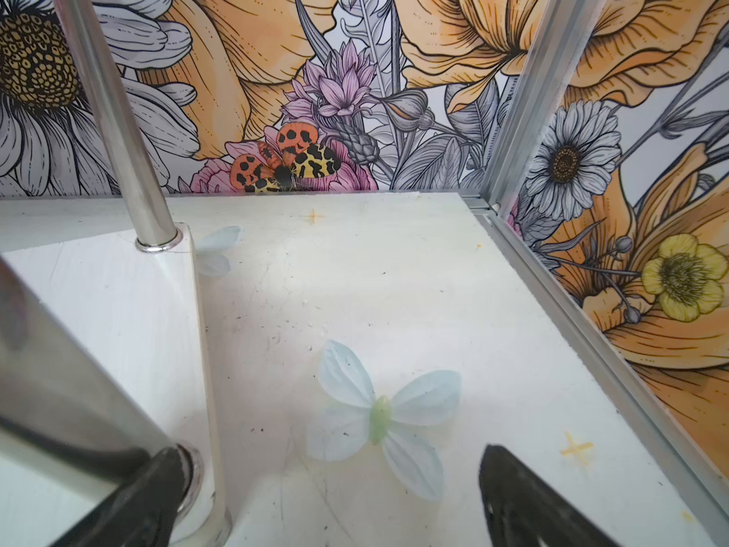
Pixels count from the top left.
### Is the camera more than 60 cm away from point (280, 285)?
no

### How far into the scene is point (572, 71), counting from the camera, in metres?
Estimated at 0.38 m.

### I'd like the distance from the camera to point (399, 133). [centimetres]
Depth: 43 cm.

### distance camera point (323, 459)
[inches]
That's 7 in.

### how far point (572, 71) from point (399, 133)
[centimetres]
My estimate is 19 cm.

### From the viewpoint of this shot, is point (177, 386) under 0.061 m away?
no

